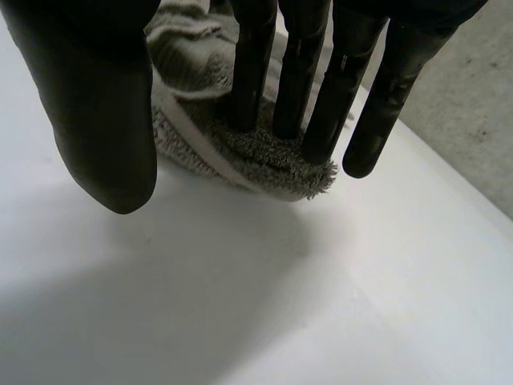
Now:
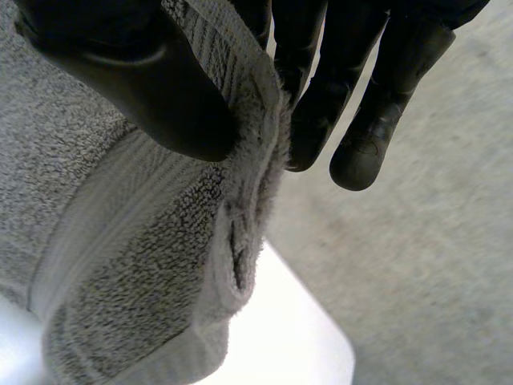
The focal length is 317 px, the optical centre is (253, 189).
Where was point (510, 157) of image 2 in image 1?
out of view
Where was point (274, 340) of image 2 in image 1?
out of view
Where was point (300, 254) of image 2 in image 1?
out of view
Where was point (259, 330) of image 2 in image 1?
out of view
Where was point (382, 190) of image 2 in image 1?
out of view
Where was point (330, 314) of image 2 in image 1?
out of view
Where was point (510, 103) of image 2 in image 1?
out of view
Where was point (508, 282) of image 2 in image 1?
out of view
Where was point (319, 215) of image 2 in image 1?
out of view
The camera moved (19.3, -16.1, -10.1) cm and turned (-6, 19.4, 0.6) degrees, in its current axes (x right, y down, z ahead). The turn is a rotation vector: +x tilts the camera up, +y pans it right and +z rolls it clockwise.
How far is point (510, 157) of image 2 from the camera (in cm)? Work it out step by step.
In image 1: out of view, so can't triangulate
Depth ≈ 55.4 cm
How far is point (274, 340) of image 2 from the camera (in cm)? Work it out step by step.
In image 1: out of view, so can't triangulate
Depth ≈ 56.6 cm
